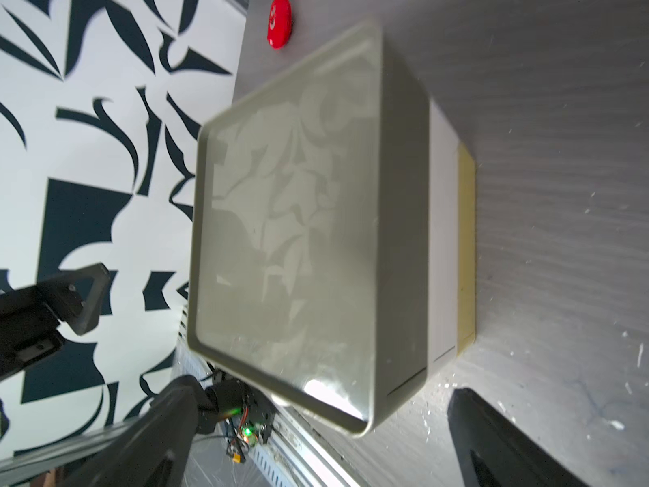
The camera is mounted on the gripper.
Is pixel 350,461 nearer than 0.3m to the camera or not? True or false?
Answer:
false
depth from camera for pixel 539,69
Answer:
0.26m
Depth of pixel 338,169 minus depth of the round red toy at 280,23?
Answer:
-0.34m
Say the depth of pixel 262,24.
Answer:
0.61m
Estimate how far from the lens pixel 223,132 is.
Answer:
0.25m
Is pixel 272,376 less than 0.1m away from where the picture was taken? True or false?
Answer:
false
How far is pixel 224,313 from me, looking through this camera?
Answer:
0.23m
